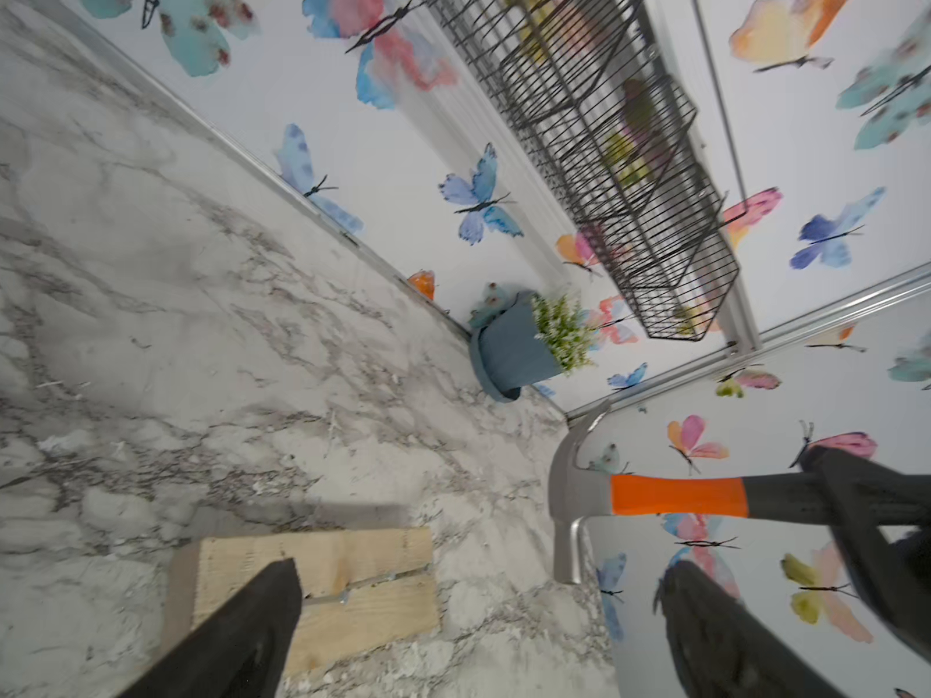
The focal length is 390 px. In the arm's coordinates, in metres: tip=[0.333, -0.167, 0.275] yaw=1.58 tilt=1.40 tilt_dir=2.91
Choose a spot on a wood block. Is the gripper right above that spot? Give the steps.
Wood block: at (389, 612)
Going straight down, the gripper lands at: (67, 693)
Error right in the picture: about 0.167 m
Error up in the picture: about 0.061 m
Picture right, in the arm's axes = (cos(yaw), sin(yaw)) = (cos(1.58), sin(1.58)) = (-0.009, 1.000)
Picture up, in the arm's axes = (-sin(yaw), cos(yaw)) = (-1.000, -0.009)
Move = error right * picture right + error up * picture up = 0.167 * (-0.009, 1.000) + 0.061 * (-1.000, -0.009) = (-0.063, 0.166) m
New position = tip + move = (0.333, -0.167) + (-0.063, 0.166) = (0.270, -0.001) m
Length of the move = sqrt((-0.063)^2 + 0.166^2) = 0.178 m
Lined up (within 0.02 m)? 0.178 >= 0.02, so no
